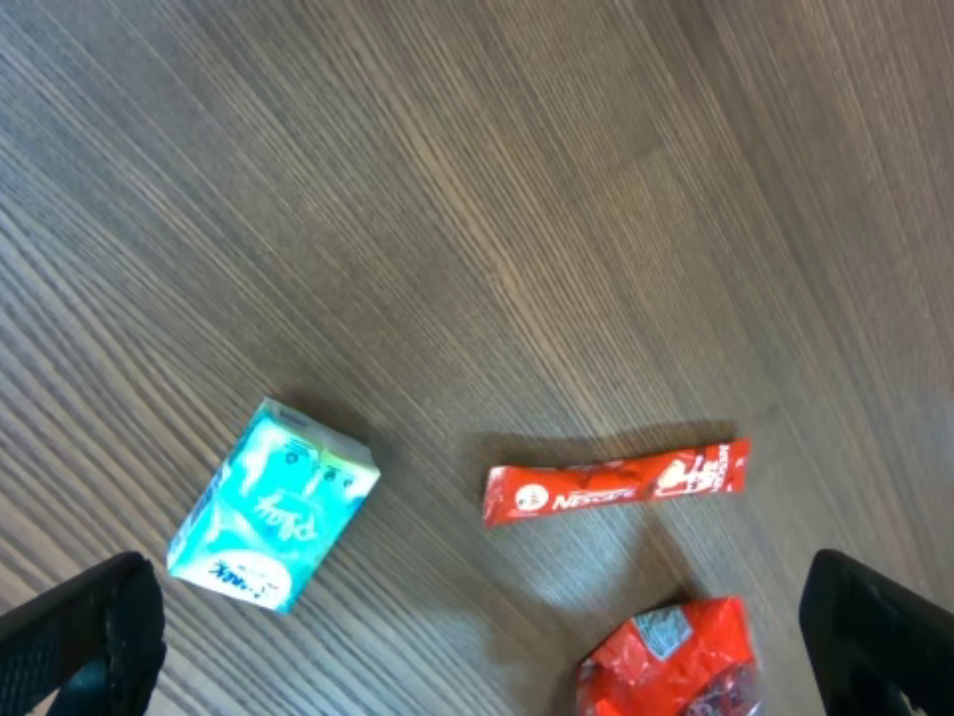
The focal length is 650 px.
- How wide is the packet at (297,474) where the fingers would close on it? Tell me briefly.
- The physical width of the packet at (297,474) comes out to 0.052 m.
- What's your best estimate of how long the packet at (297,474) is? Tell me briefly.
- End to end, the packet at (297,474) spans about 0.074 m.
